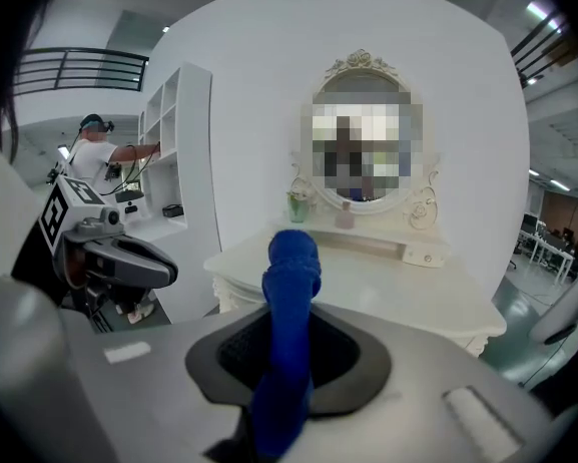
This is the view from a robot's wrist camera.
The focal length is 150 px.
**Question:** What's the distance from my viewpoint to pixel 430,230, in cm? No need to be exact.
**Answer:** 49

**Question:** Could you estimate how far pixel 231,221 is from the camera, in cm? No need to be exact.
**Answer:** 106

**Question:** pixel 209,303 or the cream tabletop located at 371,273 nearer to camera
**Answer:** cream tabletop located at 371,273

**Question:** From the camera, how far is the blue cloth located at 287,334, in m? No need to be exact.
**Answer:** 0.07

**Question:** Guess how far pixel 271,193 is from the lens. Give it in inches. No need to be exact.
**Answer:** 33

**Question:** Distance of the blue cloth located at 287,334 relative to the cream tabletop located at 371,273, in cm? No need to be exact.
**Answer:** 48

